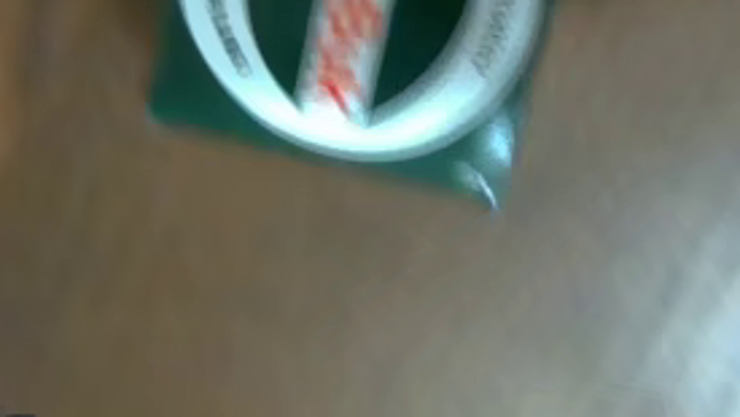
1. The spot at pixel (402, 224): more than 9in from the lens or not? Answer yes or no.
No
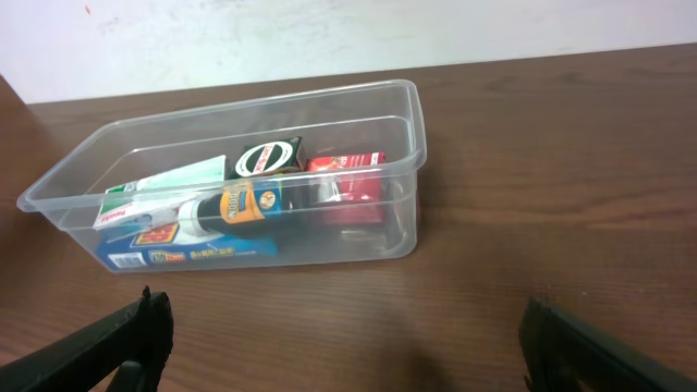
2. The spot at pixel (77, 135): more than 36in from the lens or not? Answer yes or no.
No
